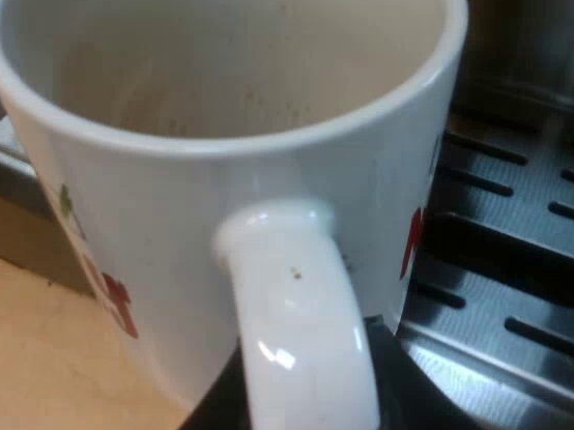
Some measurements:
Answer this for the image: the point at (479, 191) closer to the camera than the point at (255, 119)?
No.
The point at (468, 408) or the point at (535, 141): which one is farther away from the camera?
The point at (535, 141).
Say how far the point at (468, 408) is from the point at (17, 248).
18.7 cm.
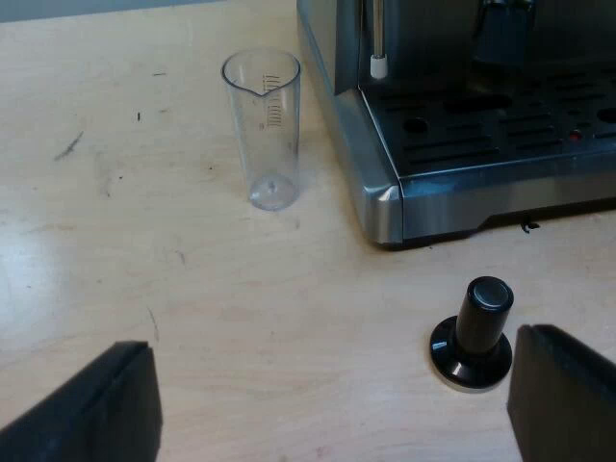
Answer this for the image: the point at (334, 360) closer to the camera than the point at (57, 392)?
No.
The point at (355, 193) or the point at (68, 438): which one is farther away from the camera?
The point at (355, 193).
Say how far the point at (79, 320) is from the point at (334, 360).
17.1 cm.
